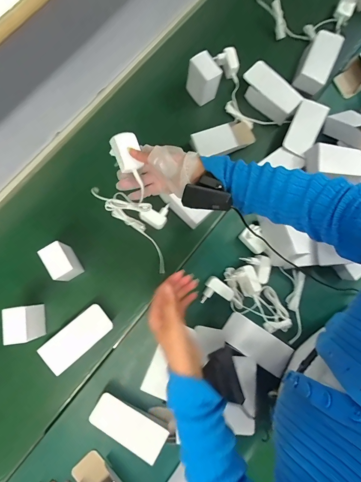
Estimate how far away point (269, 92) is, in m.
0.666
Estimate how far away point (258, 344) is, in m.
0.556
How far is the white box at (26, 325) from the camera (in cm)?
55.2
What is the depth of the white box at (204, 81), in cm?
65.4
